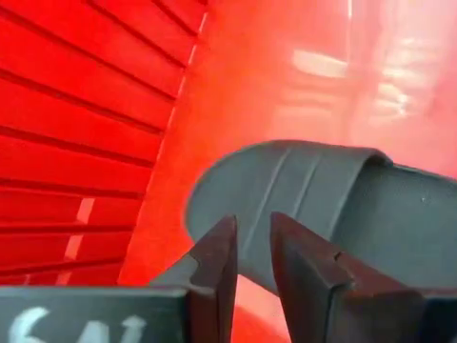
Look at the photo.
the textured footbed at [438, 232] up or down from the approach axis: Down.
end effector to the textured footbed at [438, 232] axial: 1.9 inches.
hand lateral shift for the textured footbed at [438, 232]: 4.1 inches to the right.
